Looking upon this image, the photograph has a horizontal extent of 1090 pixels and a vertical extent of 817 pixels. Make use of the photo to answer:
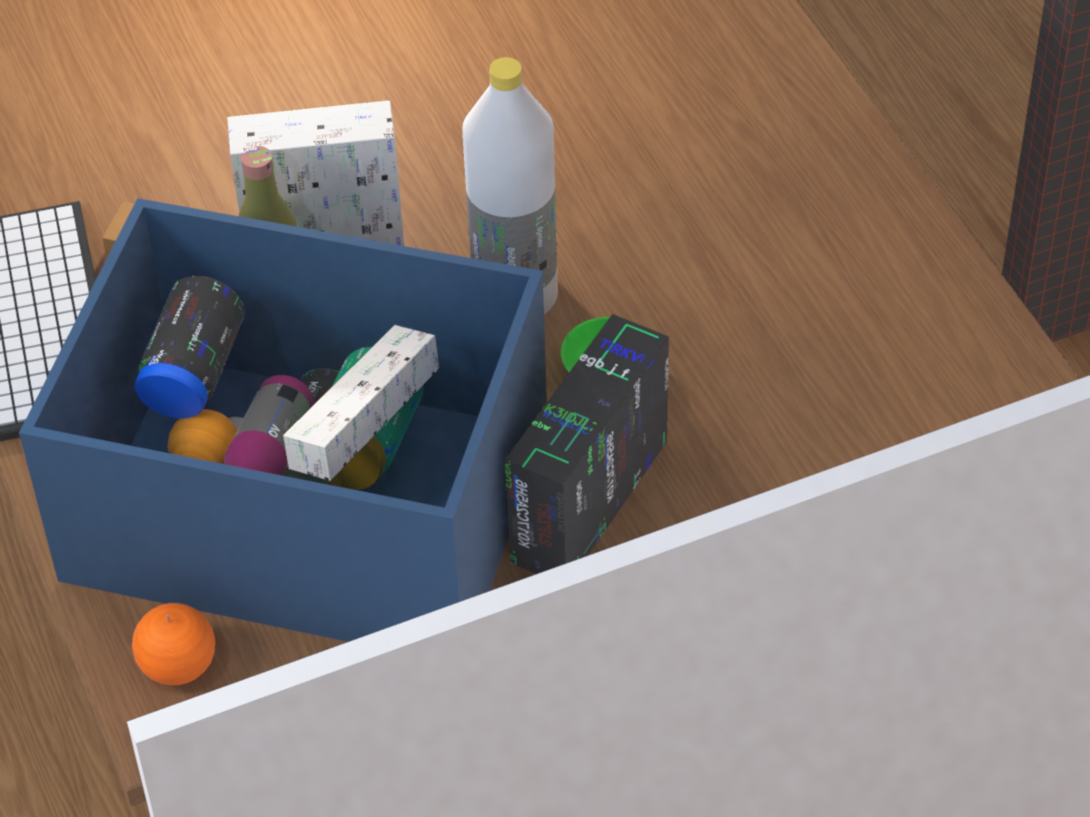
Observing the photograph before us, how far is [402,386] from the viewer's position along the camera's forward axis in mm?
2529

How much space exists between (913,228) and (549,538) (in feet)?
1.954

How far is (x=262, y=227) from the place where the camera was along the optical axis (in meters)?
2.577

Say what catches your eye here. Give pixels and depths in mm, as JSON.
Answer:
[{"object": "keyboard", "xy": [37, 300], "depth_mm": 2798}]

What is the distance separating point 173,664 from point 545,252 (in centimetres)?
57.7

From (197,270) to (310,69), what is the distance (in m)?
0.468

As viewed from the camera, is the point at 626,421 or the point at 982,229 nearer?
the point at 626,421

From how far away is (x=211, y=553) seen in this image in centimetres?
248.4

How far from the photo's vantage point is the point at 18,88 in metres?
3.029

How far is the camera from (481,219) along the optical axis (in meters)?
2.686

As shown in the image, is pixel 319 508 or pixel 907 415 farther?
pixel 907 415

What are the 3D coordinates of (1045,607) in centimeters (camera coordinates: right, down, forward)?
(43.4, 17.3, 237.4)

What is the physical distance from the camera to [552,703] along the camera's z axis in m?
2.159

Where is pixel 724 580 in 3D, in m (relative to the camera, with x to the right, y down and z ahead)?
(0.140, 0.134, 2.133)

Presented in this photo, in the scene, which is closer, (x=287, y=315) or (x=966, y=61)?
(x=287, y=315)

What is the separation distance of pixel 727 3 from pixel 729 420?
618 mm

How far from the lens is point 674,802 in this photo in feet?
7.715

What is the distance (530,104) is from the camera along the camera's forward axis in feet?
8.542
